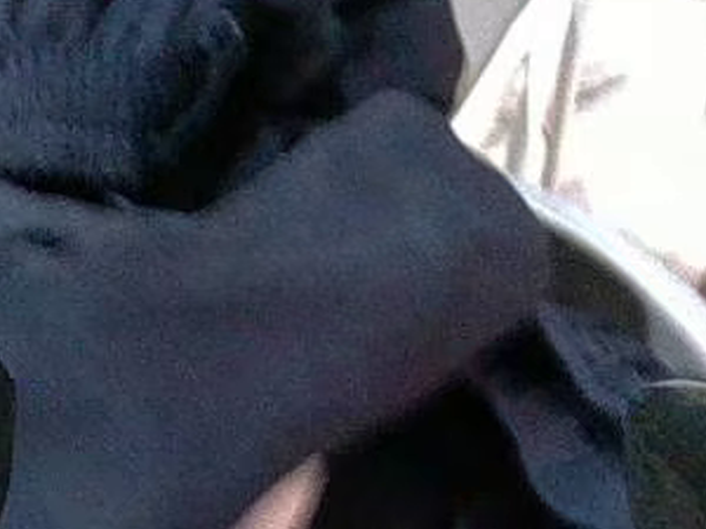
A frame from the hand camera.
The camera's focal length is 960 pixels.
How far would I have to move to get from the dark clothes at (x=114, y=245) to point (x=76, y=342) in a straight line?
2.0 cm
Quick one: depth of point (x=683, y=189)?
115.2 cm
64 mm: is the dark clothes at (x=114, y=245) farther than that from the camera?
yes
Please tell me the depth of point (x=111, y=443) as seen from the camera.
13.9 cm
